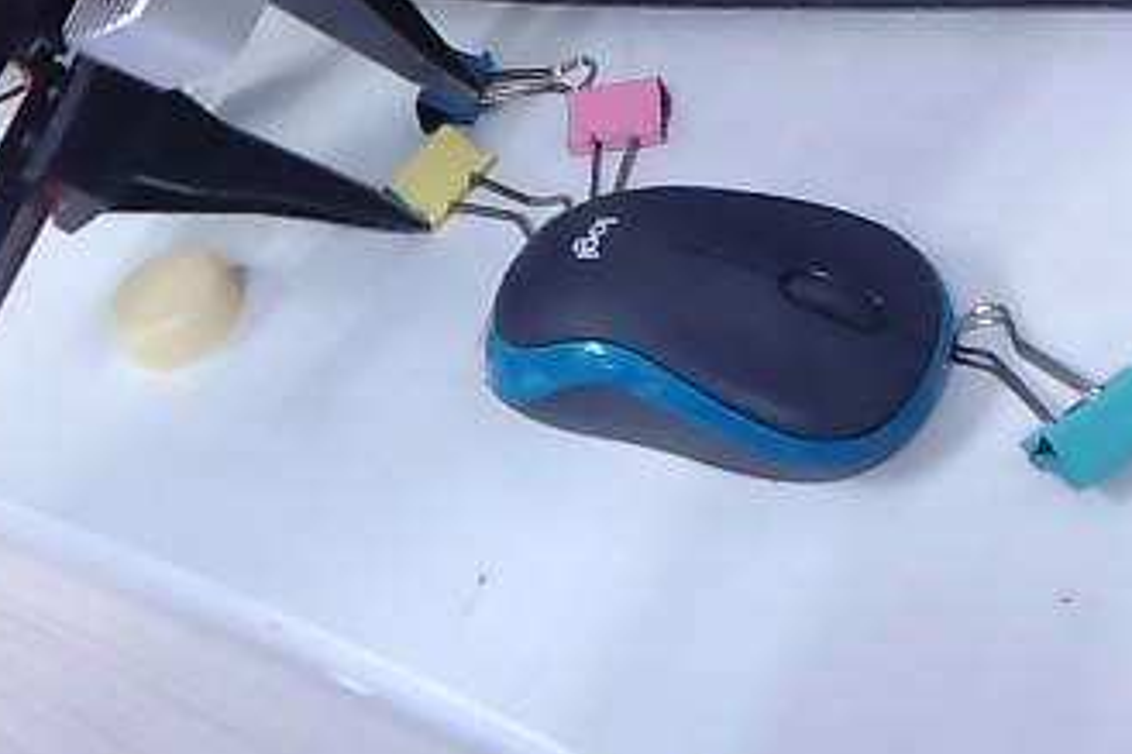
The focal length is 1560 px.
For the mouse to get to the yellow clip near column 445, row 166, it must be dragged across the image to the left.
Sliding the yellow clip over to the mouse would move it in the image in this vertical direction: down.
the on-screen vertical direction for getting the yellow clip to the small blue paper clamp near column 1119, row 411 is down
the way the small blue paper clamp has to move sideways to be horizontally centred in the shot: left.
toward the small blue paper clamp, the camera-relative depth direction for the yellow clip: closer
